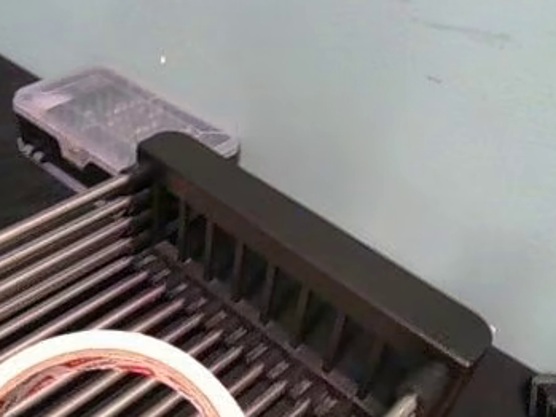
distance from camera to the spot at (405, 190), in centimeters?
~38.4cm

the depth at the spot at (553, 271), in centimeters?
~34.3cm

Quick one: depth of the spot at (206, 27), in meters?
~0.439m

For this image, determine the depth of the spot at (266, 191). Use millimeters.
~336mm

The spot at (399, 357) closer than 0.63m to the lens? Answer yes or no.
yes

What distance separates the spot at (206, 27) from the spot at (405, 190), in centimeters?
~17.7cm

